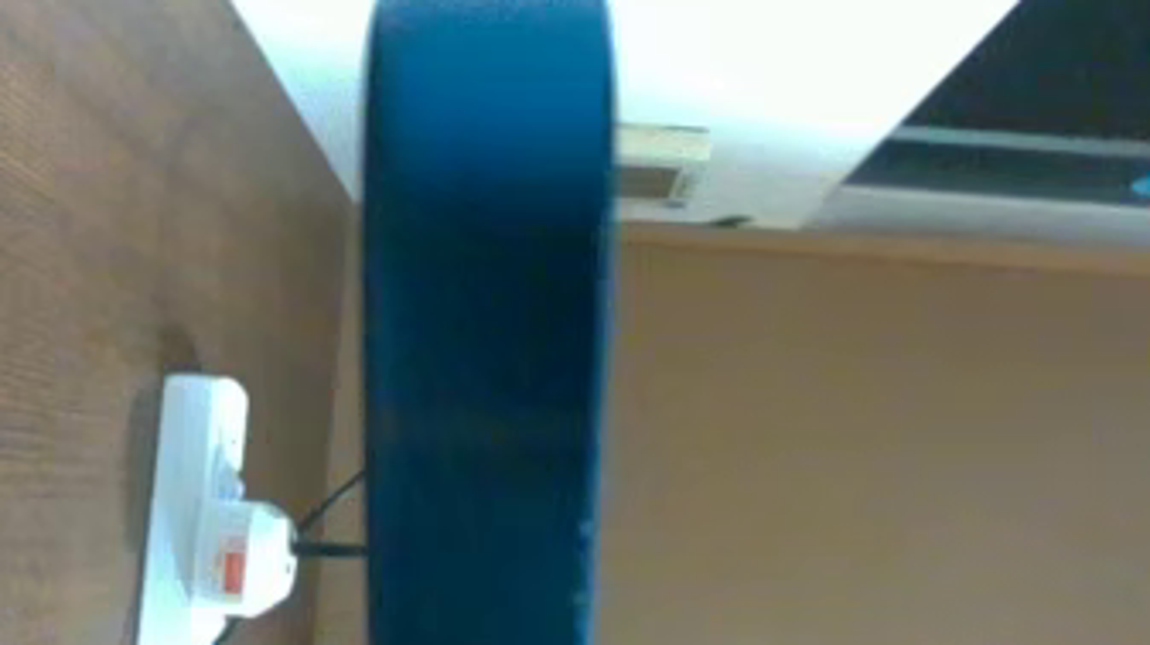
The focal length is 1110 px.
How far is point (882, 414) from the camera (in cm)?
89.7
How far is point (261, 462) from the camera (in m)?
0.674
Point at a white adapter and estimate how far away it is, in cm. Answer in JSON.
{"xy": [223, 537], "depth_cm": 47.7}
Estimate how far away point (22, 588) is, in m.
0.375
